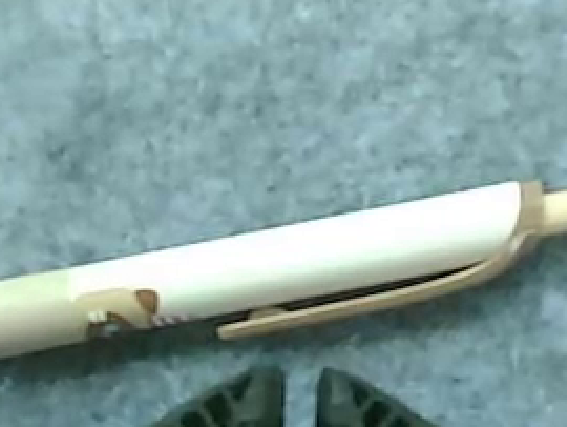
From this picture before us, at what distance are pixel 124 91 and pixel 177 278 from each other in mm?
33

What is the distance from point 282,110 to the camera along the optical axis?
0.144 m

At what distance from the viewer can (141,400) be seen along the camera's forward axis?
0.459 ft

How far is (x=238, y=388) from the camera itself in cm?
12.3

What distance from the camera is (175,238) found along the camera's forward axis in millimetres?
143

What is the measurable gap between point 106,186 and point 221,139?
19mm

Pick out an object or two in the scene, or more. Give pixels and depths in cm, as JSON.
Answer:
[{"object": "beige pen", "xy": [158, 297], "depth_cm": 13.3}]

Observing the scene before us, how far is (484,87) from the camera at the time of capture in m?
0.141

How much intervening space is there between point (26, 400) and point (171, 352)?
2.2 cm

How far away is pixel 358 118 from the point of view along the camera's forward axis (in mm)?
143

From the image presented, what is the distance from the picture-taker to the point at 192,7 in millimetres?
149

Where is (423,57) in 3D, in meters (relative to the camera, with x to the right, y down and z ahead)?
(0.021, -0.024, 0.143)

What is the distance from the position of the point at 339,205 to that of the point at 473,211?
0.021 metres

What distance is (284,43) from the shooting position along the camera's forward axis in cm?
14.6

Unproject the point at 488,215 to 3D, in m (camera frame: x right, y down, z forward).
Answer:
(0.028, 0.000, 0.130)
